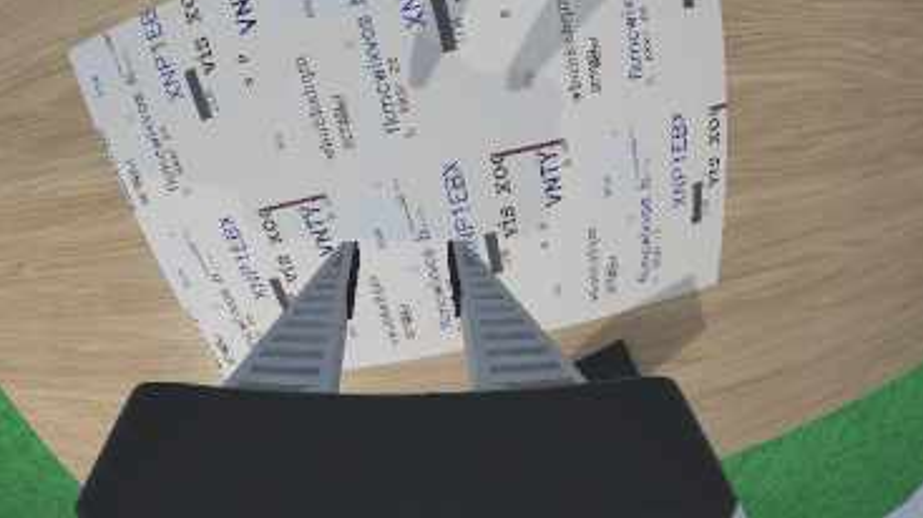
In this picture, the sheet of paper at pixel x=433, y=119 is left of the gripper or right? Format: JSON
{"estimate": "right"}
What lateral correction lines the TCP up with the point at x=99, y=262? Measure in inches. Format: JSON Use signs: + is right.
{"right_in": -6.7}
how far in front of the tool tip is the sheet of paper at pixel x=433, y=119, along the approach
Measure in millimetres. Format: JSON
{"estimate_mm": 48}
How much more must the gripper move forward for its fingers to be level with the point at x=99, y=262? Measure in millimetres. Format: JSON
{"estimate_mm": 52}
